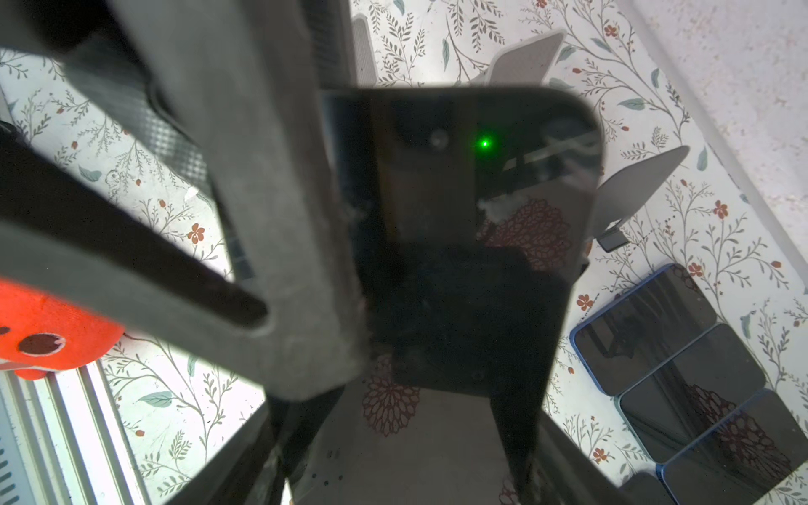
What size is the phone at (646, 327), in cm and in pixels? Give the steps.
Real span ≈ 14.7 cm
Edges: (587, 368), (700, 290)
Span in the image = √((700 − 587)² + (368 − 290)²) = 137 px
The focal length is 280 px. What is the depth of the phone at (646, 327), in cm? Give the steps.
Depth = focal length × real span / span in the image = 280 × 14.7 / 137 = 30.0 cm
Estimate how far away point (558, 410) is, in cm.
29.0
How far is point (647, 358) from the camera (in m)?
0.291
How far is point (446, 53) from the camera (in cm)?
34.2
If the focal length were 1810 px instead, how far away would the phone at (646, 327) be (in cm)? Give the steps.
Depth = focal length × real span / span in the image = 1810 × 14.7 / 137 = 194.2 cm
